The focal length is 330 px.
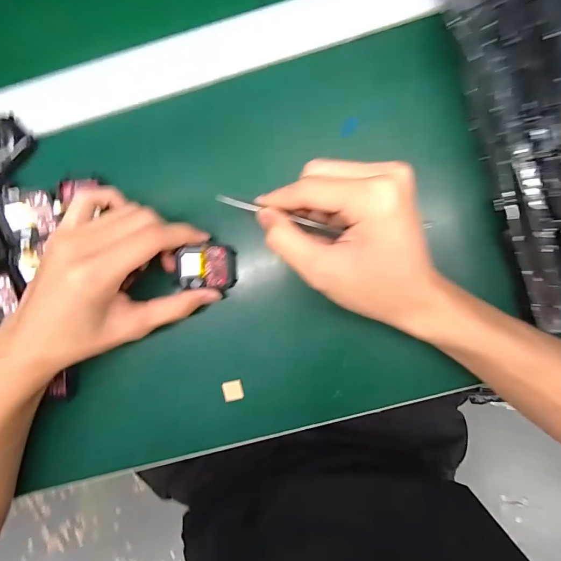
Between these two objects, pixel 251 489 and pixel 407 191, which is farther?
pixel 251 489

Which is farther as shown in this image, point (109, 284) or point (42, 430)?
point (42, 430)

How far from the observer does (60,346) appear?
224 millimetres

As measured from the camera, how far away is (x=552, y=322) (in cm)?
24.0

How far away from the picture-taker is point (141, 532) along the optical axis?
1.080m

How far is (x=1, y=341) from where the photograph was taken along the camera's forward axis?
235 mm

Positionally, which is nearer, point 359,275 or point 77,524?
point 359,275

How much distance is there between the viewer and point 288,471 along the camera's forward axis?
383mm

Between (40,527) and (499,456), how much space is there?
155.4 cm

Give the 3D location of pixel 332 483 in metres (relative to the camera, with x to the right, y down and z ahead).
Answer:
(0.053, 0.206, 0.327)

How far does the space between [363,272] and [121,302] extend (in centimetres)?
17.1

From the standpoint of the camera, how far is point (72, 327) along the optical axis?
0.722 ft

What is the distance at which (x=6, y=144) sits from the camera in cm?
27.6

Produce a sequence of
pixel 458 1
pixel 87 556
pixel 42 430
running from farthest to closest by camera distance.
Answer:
pixel 87 556 → pixel 42 430 → pixel 458 1

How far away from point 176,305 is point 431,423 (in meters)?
0.400

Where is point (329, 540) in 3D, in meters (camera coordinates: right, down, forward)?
(0.046, 0.245, 0.303)

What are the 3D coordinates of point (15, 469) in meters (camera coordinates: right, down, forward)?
(-0.224, 0.160, 0.280)

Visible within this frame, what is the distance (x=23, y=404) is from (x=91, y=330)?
84mm

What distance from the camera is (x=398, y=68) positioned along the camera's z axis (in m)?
0.287

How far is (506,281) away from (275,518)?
13.65 inches

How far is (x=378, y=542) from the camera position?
0.994 feet

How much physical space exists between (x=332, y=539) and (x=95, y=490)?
115.7 cm

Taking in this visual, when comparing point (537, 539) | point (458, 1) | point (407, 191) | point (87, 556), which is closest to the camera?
point (407, 191)
